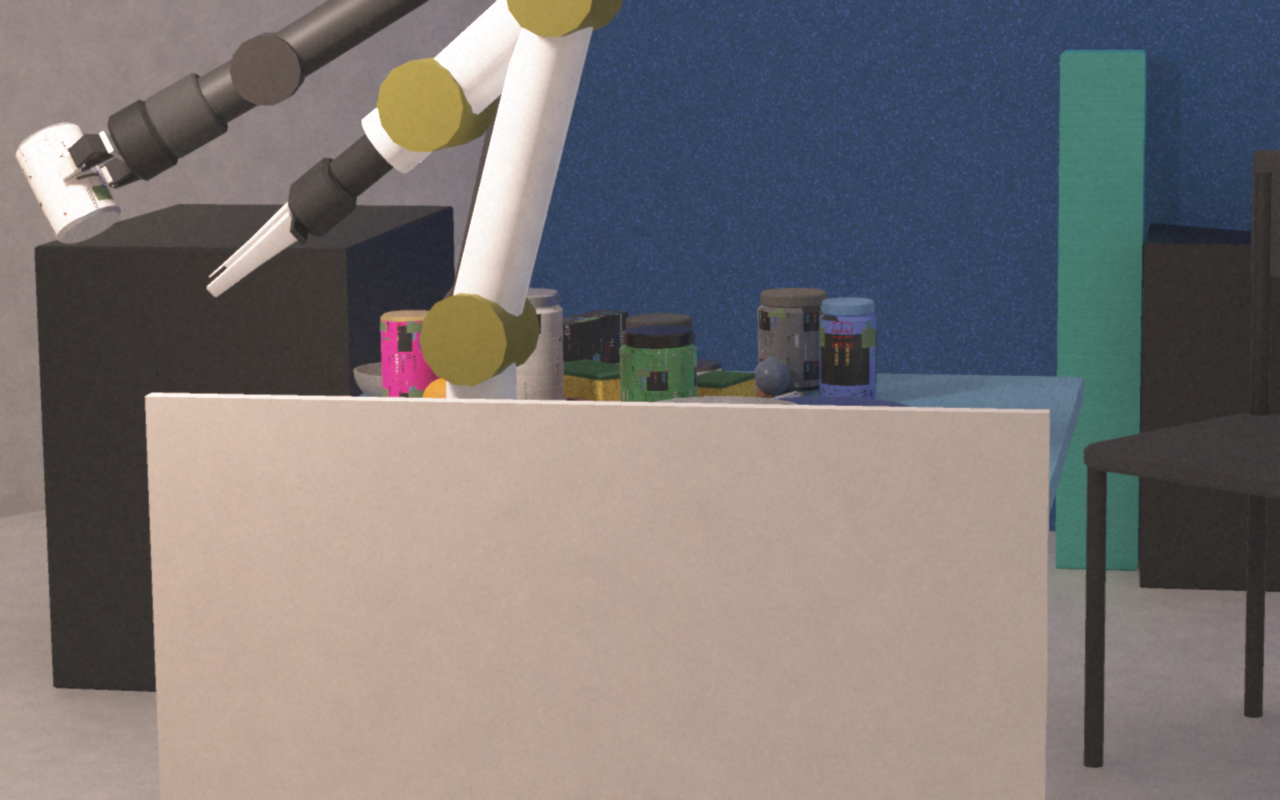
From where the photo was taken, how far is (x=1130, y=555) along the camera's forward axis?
566.6cm

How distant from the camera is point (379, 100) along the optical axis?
3072 mm

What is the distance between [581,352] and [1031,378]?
550mm

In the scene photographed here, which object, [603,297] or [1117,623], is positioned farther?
[603,297]

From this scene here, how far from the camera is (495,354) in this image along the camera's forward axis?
3041 mm

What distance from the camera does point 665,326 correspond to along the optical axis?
10.982ft

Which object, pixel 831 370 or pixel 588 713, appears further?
pixel 831 370

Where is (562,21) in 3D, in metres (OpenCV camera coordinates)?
(-0.074, -0.362, 2.967)

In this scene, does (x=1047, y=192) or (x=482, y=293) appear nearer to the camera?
(x=482, y=293)

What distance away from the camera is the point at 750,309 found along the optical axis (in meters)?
6.575

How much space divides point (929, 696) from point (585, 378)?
80.6 cm

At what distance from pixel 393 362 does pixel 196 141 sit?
14.53 inches

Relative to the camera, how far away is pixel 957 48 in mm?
6068

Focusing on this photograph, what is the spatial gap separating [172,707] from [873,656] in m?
0.694

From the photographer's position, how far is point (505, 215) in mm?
3031

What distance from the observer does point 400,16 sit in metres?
3.257

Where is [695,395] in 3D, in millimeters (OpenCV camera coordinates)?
(59, -5, 3318)
